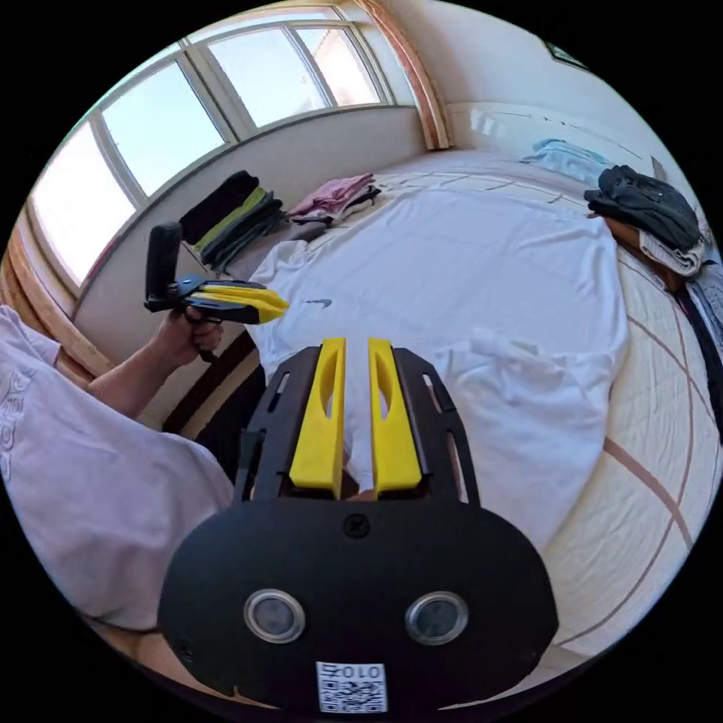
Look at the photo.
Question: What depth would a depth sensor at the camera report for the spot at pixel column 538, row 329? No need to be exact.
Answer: ~17 cm

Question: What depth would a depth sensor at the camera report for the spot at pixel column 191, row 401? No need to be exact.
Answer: ~118 cm

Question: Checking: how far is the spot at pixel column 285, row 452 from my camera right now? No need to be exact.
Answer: ~7 cm

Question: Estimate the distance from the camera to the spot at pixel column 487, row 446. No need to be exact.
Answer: ~14 cm

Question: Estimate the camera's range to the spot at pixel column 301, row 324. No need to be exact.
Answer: ~29 cm

